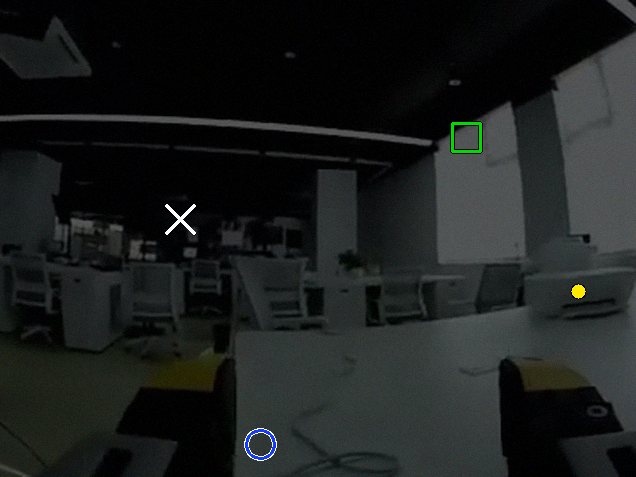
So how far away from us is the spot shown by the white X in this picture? 526cm.
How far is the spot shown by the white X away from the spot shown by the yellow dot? 523cm.
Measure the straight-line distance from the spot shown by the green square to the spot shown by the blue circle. 469cm.
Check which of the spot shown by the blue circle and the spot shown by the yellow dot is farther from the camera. The spot shown by the yellow dot.
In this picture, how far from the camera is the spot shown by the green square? 433cm.
